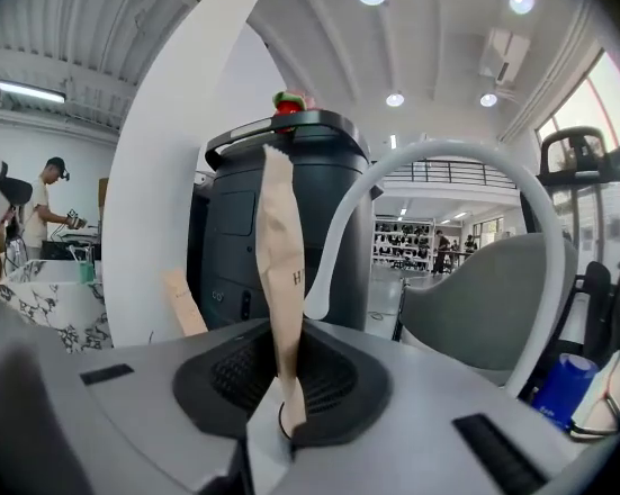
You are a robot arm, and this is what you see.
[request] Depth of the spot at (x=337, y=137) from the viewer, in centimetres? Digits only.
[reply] 36.0
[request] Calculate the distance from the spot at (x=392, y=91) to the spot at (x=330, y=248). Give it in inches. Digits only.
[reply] 246.8
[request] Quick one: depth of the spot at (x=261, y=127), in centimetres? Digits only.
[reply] 33.2
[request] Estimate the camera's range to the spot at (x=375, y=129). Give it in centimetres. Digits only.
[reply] 496.4
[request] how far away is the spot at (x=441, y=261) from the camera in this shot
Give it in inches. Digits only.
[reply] 188.9
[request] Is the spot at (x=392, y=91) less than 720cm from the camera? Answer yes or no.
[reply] Yes
